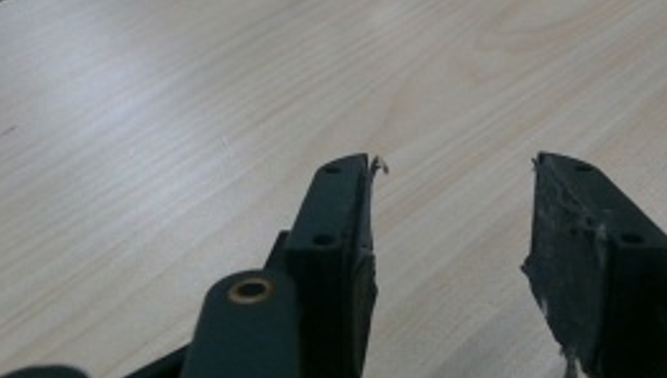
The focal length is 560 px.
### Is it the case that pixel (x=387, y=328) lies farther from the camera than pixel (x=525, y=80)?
No.

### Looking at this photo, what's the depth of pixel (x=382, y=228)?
16.0 centimetres.

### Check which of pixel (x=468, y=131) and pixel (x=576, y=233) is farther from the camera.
Pixel (x=468, y=131).

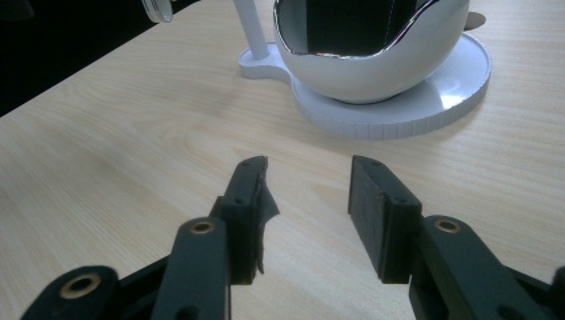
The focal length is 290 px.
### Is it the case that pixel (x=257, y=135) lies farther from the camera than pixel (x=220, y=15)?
No.

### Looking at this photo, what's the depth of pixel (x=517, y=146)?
19.0 centimetres.

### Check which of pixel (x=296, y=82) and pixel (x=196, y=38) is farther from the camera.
Pixel (x=196, y=38).

